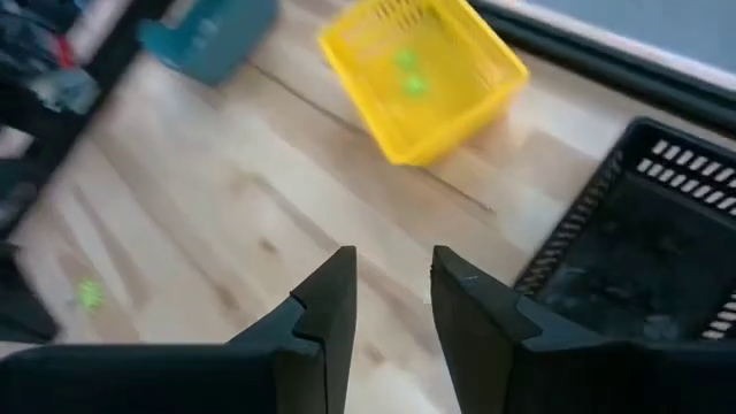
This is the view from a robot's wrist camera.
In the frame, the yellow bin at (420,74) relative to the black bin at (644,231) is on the left.
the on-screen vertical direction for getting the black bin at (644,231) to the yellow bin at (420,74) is up
